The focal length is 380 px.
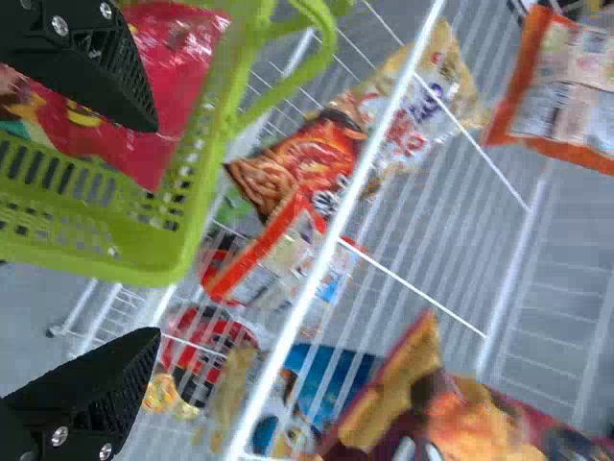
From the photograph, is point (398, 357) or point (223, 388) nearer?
point (398, 357)

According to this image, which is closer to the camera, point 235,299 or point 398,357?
point 398,357

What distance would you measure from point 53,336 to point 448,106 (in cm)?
101.6

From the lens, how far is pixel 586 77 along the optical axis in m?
0.345

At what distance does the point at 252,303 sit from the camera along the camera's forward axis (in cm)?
50.2

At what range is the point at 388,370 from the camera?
12.50 inches

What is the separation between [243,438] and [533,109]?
380mm

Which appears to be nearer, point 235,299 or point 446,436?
point 446,436

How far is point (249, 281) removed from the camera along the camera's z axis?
0.488m

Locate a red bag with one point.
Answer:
[188,48]

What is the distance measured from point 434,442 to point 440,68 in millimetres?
461

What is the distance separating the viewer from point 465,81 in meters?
0.534

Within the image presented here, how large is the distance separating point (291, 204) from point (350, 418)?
10.11 inches

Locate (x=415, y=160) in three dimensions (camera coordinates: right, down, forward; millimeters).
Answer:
(164, -106, 595)

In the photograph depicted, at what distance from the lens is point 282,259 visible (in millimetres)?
489

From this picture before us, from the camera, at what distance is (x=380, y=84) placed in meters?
0.544

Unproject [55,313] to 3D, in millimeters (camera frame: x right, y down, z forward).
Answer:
(-632, 211, 924)

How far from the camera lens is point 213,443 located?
1.542ft
